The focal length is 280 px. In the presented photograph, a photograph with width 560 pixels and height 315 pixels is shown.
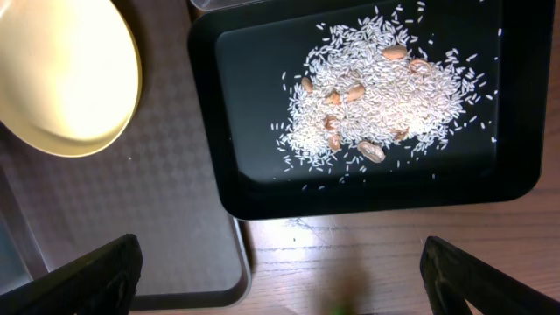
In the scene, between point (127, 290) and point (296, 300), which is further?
point (296, 300)

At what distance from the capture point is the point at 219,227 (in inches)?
12.72

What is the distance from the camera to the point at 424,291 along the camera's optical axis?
31.3 cm

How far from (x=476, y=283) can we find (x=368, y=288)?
0.285 meters

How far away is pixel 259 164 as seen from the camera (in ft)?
0.976

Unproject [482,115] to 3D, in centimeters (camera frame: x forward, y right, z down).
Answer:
(25.4, 18.5, -3.7)

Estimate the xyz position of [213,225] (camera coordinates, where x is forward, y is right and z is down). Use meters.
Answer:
(0.324, -0.073, 0.079)

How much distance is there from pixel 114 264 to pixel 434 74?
0.271m

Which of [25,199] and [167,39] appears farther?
[25,199]

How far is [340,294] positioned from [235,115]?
0.237 meters

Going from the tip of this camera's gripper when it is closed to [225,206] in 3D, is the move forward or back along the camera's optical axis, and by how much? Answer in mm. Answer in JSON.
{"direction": "forward", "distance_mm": 177}

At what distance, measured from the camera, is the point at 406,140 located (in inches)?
10.55

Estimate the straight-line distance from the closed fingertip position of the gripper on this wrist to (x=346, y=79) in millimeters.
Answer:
206

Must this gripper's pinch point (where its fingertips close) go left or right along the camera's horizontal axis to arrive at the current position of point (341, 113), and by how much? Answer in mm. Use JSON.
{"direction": "right", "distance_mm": 61}

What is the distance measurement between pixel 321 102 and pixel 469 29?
137 millimetres

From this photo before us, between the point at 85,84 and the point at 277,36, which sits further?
the point at 85,84

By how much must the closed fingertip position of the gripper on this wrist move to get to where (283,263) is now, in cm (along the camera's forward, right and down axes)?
(23.5, 0.7, 9.0)

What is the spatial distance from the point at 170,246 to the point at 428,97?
0.321 m

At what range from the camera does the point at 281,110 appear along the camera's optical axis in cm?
27.8

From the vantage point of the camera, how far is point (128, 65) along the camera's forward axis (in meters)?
0.285

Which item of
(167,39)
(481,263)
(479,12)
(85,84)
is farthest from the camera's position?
(85,84)

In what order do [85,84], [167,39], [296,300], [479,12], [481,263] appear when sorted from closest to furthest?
[481,263] < [479,12] < [167,39] < [85,84] < [296,300]

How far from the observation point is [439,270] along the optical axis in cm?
8.5

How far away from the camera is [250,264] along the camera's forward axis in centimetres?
33.5

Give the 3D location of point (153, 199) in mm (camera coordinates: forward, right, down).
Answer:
(325, -142, 49)

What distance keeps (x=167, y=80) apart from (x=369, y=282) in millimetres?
310

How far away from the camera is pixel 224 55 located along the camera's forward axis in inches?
10.69
